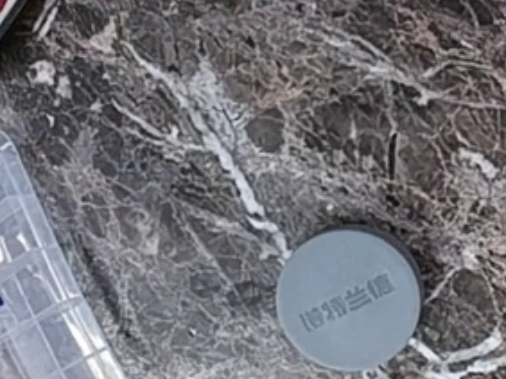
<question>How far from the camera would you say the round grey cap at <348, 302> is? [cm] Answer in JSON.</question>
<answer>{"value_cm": 20.6}</answer>
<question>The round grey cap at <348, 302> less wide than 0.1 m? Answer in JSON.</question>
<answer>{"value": true}</answer>
